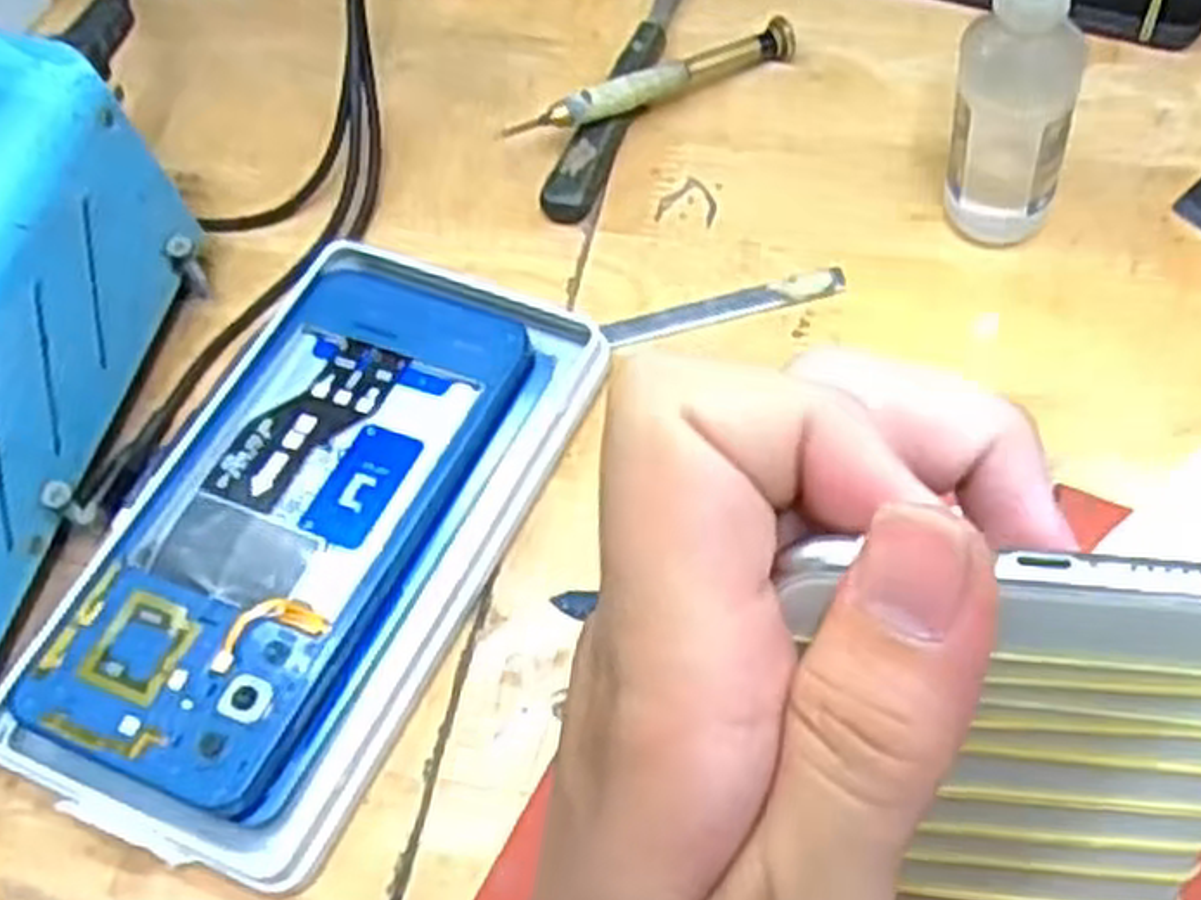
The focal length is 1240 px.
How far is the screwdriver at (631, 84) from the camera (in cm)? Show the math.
Edges: (502, 136), (793, 29)
True span across the view: about 10.3 cm
Span in pixels = sqrt((793 - 502)^2 + (136 - 29)^2) = 310 px
Depth = focal length * true span / span in pixels = 1240 * 10.3 / 310 = 41.2 cm
